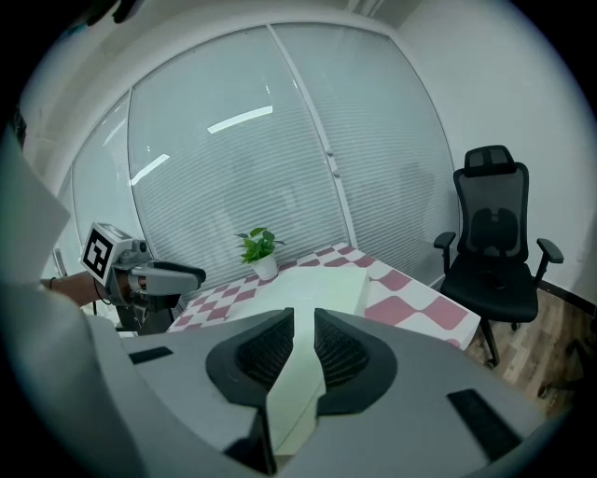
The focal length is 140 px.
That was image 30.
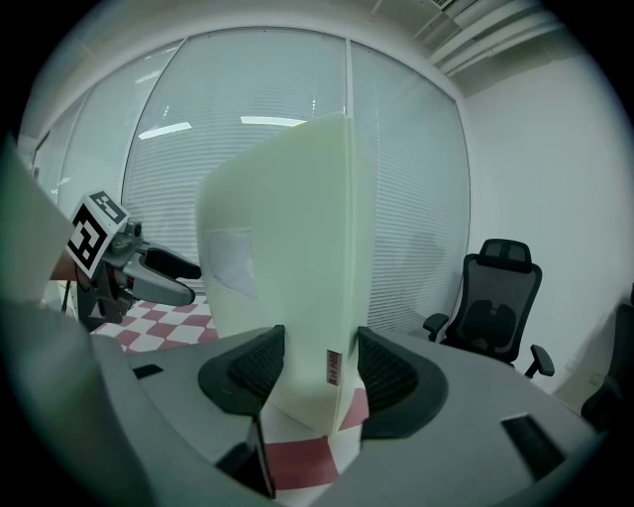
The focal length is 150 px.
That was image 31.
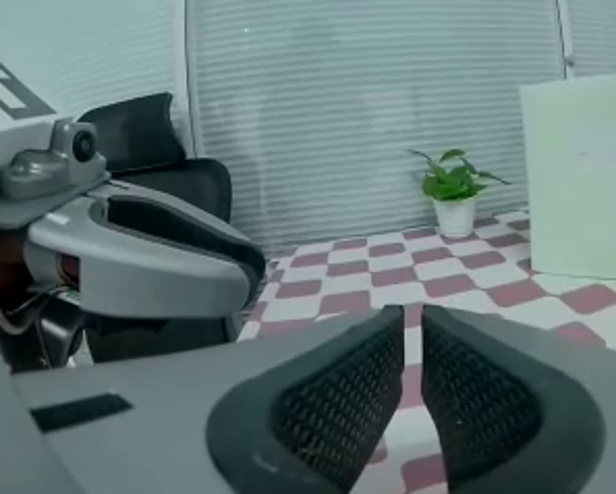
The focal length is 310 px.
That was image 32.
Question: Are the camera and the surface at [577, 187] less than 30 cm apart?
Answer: no

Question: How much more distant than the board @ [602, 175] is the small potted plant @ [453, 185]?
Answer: Something like 35.2 cm.

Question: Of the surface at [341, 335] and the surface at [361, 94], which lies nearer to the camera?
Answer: That would be the surface at [341, 335].

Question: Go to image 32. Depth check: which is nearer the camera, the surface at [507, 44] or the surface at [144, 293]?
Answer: Going with the surface at [144, 293].

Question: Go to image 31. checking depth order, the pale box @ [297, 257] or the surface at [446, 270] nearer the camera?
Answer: The pale box @ [297, 257] is in front.

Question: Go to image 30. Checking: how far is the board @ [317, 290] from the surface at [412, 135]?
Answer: My estimate is 112.6 cm.

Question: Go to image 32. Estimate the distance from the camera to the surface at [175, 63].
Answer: That's 77.3 cm.

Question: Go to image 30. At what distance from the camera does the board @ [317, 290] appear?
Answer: Around 28.1 cm.

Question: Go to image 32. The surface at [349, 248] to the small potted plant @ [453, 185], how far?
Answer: That's roughly 29.9 cm.

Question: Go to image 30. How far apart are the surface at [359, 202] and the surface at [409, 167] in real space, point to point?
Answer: Best guess: 45.5 cm.

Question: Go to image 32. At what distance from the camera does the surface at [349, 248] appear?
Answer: It's about 79.8 cm away.

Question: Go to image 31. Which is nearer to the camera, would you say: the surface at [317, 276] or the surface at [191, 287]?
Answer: Closer: the surface at [317, 276]

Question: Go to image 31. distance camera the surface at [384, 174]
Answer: About 66.0 cm.

